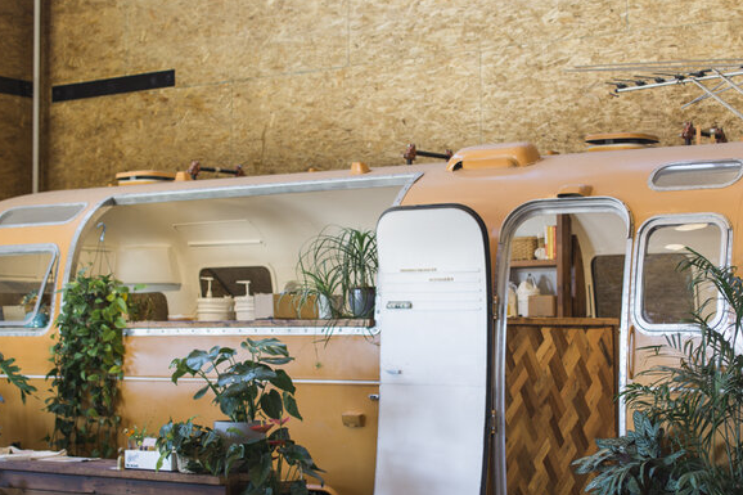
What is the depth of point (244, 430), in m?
6.797
